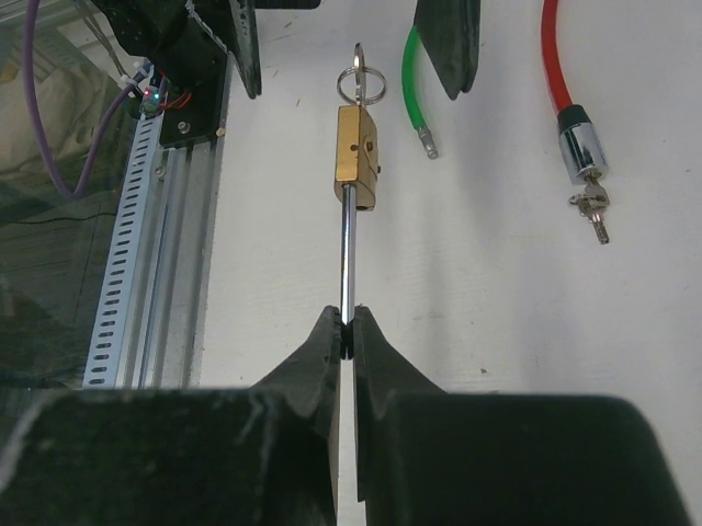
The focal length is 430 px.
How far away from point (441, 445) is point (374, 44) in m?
0.477

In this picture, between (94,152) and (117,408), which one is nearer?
(117,408)

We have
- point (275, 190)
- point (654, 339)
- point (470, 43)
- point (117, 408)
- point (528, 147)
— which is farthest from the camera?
point (275, 190)

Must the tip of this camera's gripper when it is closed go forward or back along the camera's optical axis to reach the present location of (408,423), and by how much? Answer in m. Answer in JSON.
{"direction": "back", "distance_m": 0.116}

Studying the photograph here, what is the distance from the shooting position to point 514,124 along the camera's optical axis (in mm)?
363

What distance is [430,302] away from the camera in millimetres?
329

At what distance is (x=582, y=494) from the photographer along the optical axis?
30mm

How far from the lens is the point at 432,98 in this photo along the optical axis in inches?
15.61

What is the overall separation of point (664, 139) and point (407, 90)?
0.691 ft

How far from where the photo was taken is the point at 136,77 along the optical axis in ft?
1.764

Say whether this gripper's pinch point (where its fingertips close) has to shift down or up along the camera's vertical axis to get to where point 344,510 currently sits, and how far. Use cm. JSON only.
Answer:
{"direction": "down", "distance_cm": 15.2}

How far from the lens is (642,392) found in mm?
270

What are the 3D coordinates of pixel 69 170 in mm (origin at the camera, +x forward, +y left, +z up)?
(772, 517, 175)

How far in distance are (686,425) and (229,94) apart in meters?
0.498

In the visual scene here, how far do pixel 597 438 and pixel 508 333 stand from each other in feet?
0.953

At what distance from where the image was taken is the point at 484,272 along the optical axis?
32.6 centimetres

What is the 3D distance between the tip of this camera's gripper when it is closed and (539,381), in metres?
0.199

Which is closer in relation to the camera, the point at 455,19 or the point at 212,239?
the point at 455,19

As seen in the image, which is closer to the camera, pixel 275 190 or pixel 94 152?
pixel 275 190

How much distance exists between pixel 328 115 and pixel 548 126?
8.01 inches

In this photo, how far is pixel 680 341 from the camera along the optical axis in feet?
0.898

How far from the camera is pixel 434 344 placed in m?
0.317

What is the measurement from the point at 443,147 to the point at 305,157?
131 millimetres

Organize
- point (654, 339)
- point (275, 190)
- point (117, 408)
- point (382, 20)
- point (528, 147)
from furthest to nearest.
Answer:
1. point (382, 20)
2. point (275, 190)
3. point (528, 147)
4. point (654, 339)
5. point (117, 408)

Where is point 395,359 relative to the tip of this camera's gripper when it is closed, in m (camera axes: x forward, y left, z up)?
(-0.053, -0.011, -0.004)

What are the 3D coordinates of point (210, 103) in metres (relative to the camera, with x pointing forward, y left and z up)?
(0.470, 0.158, 0.180)

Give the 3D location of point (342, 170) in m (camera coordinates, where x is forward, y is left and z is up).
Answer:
(0.132, 0.003, 0.030)
